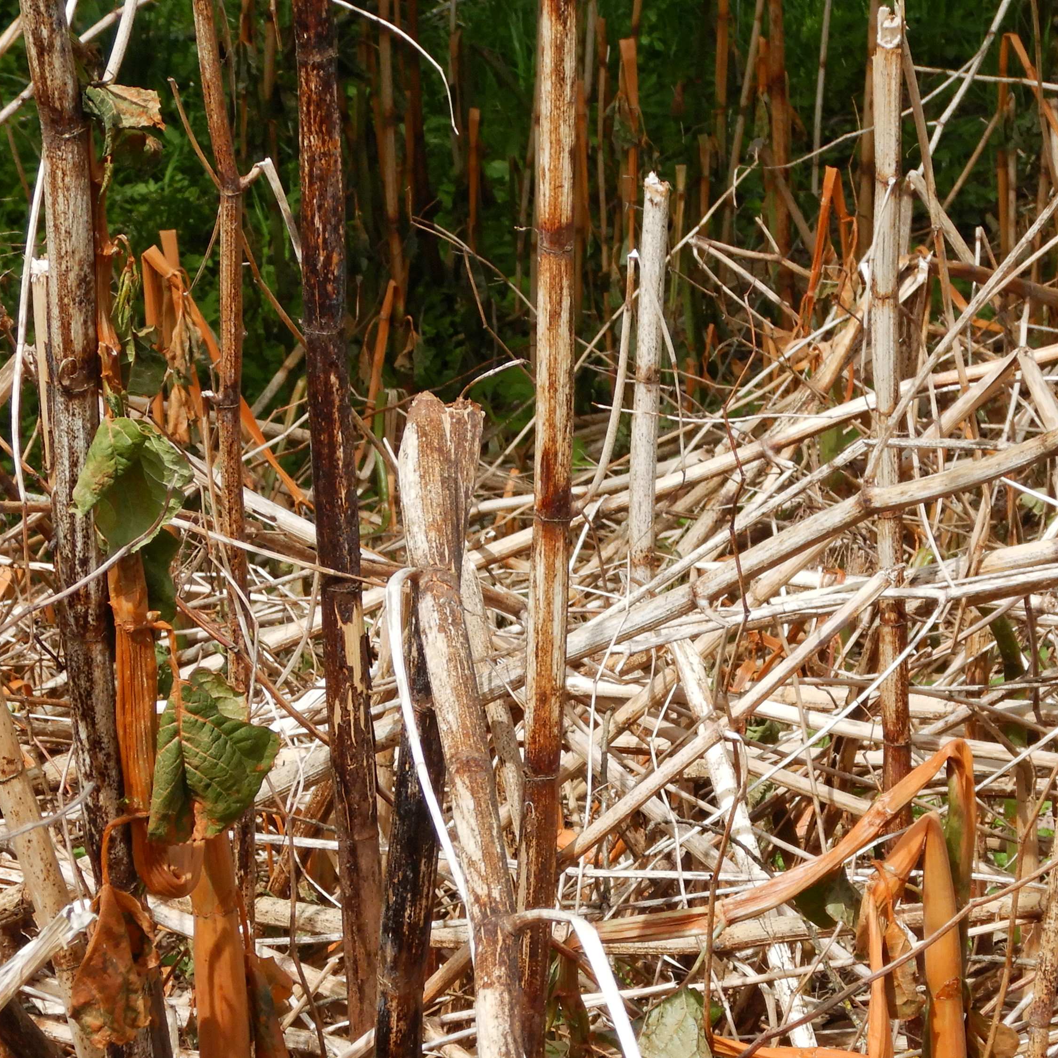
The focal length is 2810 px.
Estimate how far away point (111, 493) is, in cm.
121.9
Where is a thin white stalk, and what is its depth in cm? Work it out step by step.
Pixel: (646, 368)
Edge pixels: (637, 554), (655, 176)
Apparent span = sqrt((655 - 637)**2 + (554 - 176)**2) = 378 px
Real span ~ 25.1 cm
Distance from the camera = focal length * real span / apparent span = 2810 * 25.1 / 378 = 186.6 cm
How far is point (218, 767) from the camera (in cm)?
127.0
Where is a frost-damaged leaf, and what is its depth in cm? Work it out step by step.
Pixel: (116, 971)
Edge pixels: (110, 1045), (123, 891)
Apparent span = sqrt((123 - 110)**2 + (1045 - 891)**2) = 155 px
Real span ~ 7.0 cm
Distance from the camera = focal length * real span / apparent span = 2810 * 7.0 / 155 = 126.9 cm
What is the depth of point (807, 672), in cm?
204.5
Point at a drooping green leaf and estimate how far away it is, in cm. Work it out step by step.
Pixel: (220, 752)
Edge pixels: (209, 674), (231, 824)
Apparent span = sqrt((231 - 209)**2 + (824 - 674)**2) = 152 px
Real span ~ 6.8 cm
Distance from the camera = focal length * real span / apparent span = 2810 * 6.8 / 152 = 125.7 cm
